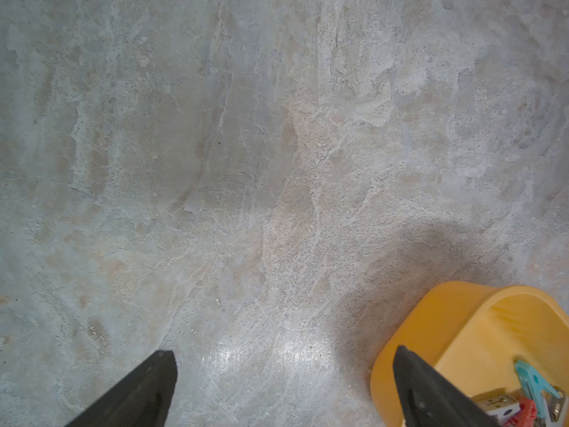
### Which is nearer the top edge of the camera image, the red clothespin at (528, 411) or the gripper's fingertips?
the gripper's fingertips

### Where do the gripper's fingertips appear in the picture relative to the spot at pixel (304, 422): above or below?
above

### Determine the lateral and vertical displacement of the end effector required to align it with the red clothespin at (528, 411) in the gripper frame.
0.235 m right, then 0.169 m down

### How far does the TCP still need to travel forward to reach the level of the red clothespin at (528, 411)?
0.066 m

